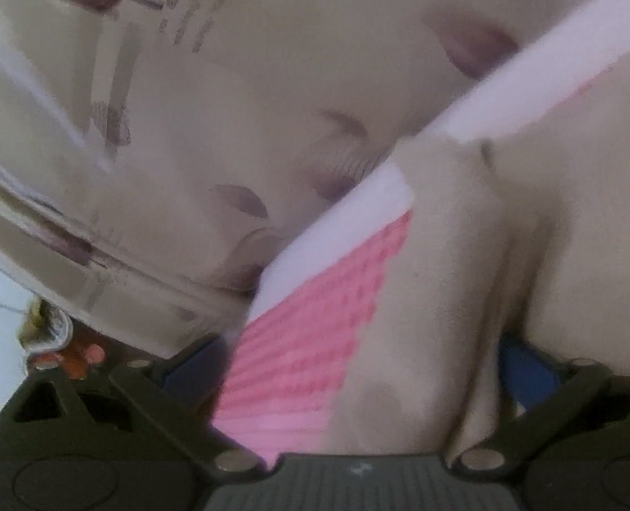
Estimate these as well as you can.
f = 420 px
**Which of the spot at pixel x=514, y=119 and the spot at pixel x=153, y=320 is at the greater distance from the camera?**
the spot at pixel x=153, y=320

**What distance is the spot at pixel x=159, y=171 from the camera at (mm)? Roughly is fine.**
approx. 569 millimetres

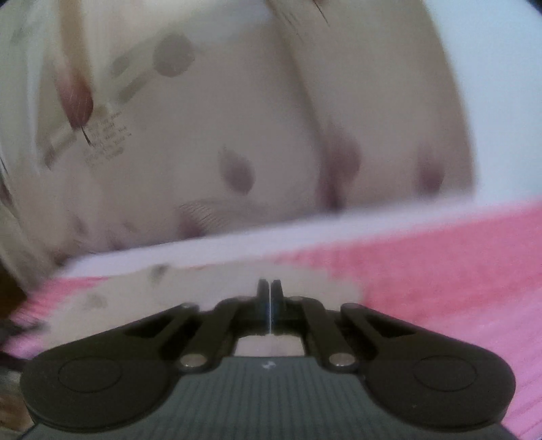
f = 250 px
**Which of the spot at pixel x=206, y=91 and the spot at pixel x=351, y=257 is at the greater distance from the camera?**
the spot at pixel x=206, y=91

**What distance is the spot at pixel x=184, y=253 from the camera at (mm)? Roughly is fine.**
approx. 430 millimetres

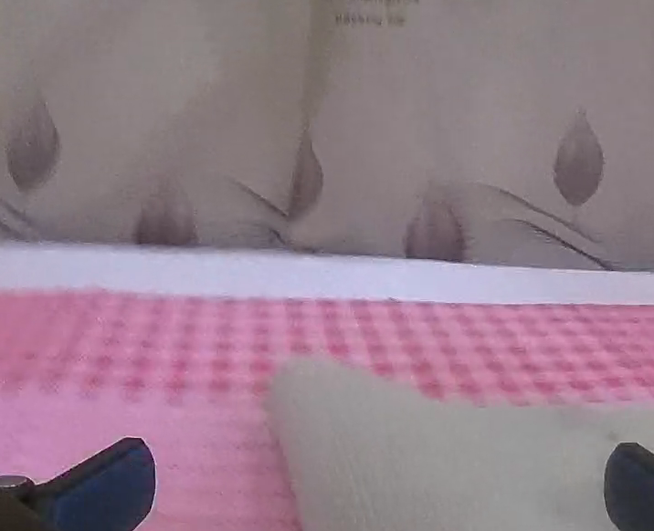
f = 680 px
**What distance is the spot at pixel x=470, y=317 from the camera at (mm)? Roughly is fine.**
approx. 571 millimetres

